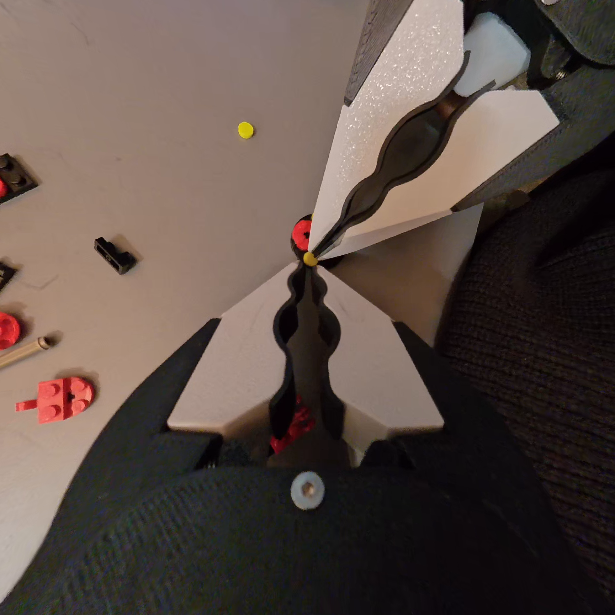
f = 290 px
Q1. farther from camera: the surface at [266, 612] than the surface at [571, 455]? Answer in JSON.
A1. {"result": false}

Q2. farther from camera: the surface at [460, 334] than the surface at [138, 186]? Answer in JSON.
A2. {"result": true}

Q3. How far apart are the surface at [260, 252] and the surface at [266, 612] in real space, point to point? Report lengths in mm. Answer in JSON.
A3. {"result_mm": 132}

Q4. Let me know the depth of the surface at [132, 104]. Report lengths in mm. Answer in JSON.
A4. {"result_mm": 140}

